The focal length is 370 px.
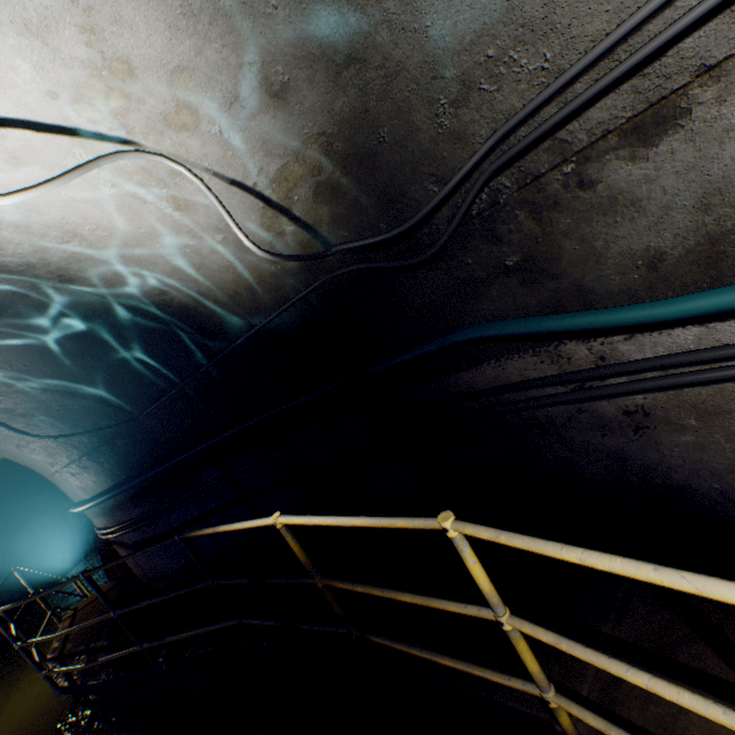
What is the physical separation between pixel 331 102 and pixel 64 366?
390 cm

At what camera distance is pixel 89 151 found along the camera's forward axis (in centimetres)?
204

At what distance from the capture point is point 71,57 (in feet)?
5.22

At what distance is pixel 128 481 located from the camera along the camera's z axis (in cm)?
476

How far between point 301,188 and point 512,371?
5.95 feet

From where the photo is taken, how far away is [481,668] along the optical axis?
1852 millimetres

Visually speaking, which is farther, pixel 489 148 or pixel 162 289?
pixel 162 289

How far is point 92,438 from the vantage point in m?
4.61

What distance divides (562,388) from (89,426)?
5.18 m

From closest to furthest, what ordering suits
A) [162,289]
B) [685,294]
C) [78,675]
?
[685,294]
[162,289]
[78,675]

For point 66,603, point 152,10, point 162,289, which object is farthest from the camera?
point 66,603

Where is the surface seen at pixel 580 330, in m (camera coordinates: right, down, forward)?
(1.14, -0.20, 1.97)

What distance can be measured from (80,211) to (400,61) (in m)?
2.21

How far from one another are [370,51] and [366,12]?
0.45 feet

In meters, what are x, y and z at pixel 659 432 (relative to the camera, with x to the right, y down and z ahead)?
(1.69, 0.38, 2.13)

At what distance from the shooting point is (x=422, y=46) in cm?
155

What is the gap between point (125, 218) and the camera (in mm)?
2533

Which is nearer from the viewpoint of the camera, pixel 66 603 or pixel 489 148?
pixel 489 148

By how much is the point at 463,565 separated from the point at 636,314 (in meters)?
2.19

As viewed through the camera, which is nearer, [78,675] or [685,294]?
[685,294]

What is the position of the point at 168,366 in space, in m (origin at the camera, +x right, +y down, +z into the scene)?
(-2.17, -0.01, 4.01)

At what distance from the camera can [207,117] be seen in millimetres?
1919

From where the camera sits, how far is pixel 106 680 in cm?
405
